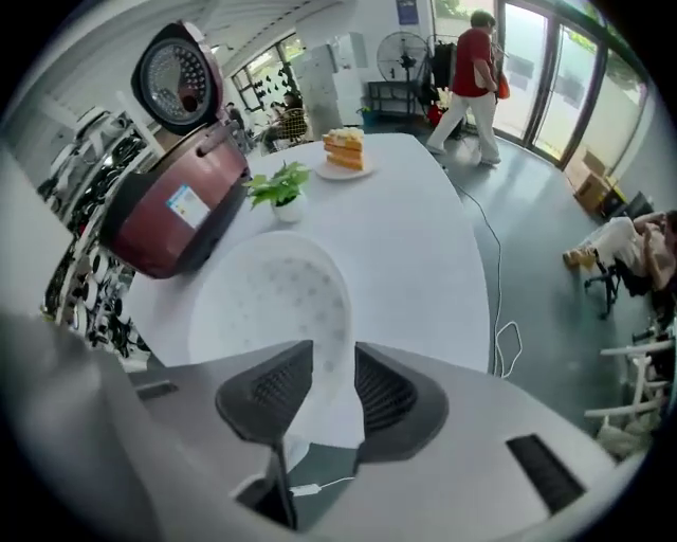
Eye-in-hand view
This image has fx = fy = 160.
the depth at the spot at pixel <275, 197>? 21.4 centimetres
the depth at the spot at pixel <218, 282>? 20.5 centimetres
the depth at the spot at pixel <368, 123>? 222.8 centimetres
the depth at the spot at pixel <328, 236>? 22.5 centimetres
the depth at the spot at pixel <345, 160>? 28.9 centimetres
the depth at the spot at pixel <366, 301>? 17.1 centimetres
